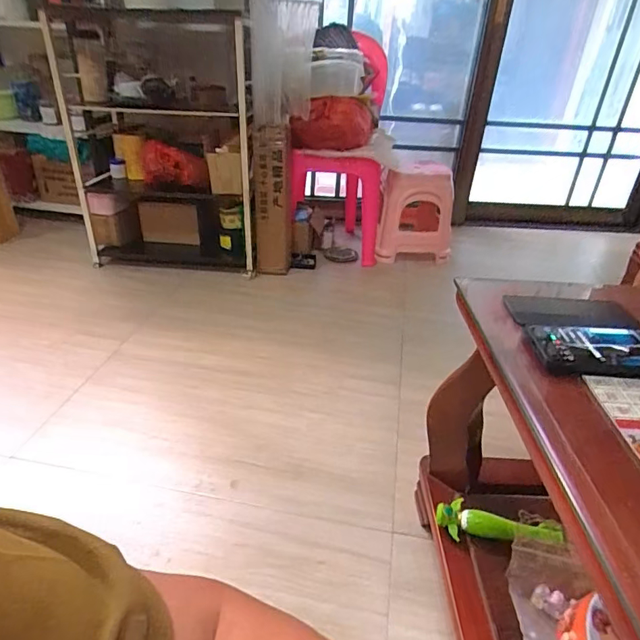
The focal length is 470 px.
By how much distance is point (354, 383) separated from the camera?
4.133 ft

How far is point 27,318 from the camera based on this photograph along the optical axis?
4.760ft

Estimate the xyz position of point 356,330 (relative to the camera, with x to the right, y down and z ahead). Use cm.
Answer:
(12.0, 3.4, 152.5)

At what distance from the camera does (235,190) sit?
164.1 cm

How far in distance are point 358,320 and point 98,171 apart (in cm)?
123.8

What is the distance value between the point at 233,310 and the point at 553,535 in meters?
1.118

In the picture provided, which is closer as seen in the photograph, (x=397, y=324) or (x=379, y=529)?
(x=379, y=529)

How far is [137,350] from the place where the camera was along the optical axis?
1334 mm

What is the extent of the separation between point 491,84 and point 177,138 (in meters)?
1.627

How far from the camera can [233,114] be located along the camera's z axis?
1.593m

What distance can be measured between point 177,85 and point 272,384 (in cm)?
114.9

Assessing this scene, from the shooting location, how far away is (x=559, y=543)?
0.691m

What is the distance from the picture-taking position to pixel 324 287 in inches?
70.10

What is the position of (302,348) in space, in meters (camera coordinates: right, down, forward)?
(-0.053, 0.085, 1.386)

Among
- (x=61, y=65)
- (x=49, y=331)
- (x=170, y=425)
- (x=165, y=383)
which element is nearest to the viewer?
(x=170, y=425)

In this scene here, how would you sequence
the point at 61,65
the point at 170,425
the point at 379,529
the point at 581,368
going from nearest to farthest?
1. the point at 581,368
2. the point at 379,529
3. the point at 170,425
4. the point at 61,65

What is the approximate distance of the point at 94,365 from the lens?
1269 mm

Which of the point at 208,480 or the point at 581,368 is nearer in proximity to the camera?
the point at 581,368

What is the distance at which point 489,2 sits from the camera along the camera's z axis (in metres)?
2.283

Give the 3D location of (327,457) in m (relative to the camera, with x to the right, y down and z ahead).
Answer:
(0.016, 0.304, 1.029)

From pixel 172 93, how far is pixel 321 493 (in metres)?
1.497

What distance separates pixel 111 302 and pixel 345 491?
1028 millimetres

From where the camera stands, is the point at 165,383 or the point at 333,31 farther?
the point at 333,31
